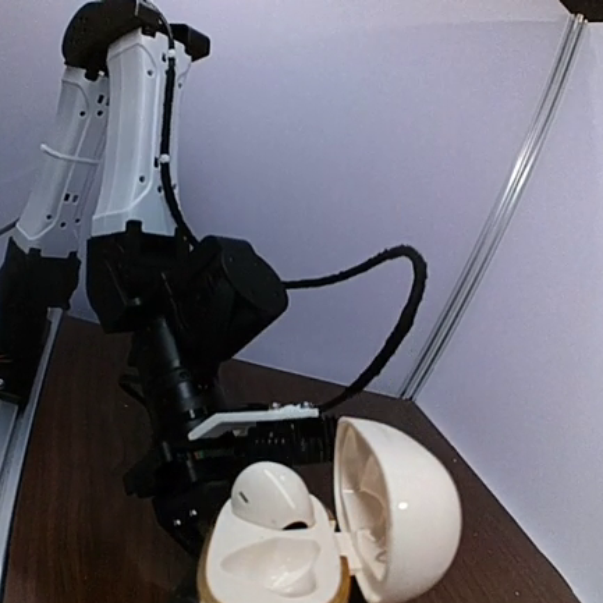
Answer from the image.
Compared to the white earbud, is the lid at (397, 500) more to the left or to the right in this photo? Right
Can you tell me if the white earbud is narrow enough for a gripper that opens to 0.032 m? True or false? True
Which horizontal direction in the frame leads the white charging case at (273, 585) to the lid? Right
